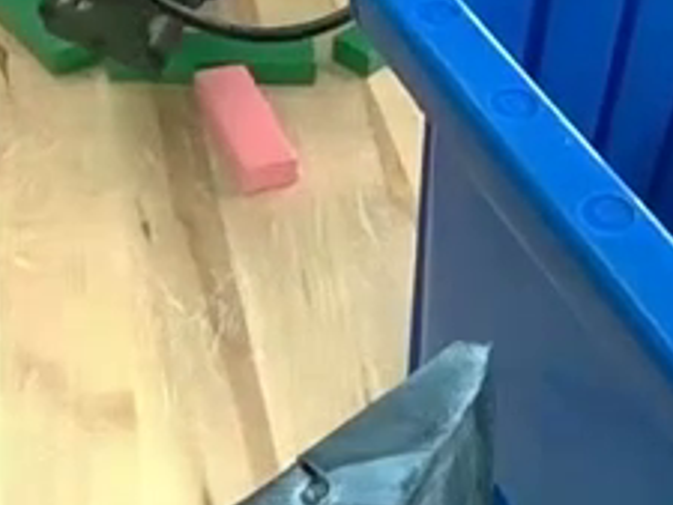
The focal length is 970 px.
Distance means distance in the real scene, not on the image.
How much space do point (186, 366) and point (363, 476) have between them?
1.043 feet

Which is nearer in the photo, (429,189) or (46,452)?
(429,189)

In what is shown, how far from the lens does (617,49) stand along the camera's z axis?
28.4 centimetres

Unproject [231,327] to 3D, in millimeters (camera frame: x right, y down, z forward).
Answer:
(-38, 29, 398)

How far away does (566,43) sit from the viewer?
272 millimetres

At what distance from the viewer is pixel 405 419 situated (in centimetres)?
8.4

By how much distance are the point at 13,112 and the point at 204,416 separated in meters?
0.192

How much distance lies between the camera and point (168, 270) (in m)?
0.418

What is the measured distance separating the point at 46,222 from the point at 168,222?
47 millimetres

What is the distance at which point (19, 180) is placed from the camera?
45.0 centimetres

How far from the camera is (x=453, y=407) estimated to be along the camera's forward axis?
85mm

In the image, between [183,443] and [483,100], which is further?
[183,443]

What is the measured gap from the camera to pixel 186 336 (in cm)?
39.6

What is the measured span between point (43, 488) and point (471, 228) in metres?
0.188

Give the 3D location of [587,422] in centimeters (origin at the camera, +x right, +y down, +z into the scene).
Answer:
(5.7, 3.9, 21.4)

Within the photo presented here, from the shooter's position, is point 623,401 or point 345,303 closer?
point 623,401

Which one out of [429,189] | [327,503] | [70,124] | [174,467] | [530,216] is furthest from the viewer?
[70,124]

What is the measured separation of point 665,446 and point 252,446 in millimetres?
202

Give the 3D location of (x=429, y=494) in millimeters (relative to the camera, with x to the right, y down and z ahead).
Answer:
(7, 18, 74)

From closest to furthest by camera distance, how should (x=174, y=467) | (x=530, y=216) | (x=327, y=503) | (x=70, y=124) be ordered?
(x=327, y=503), (x=530, y=216), (x=174, y=467), (x=70, y=124)

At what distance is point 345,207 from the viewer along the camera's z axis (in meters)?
0.448

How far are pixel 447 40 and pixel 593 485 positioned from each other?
109 mm

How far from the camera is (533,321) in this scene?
0.221 metres
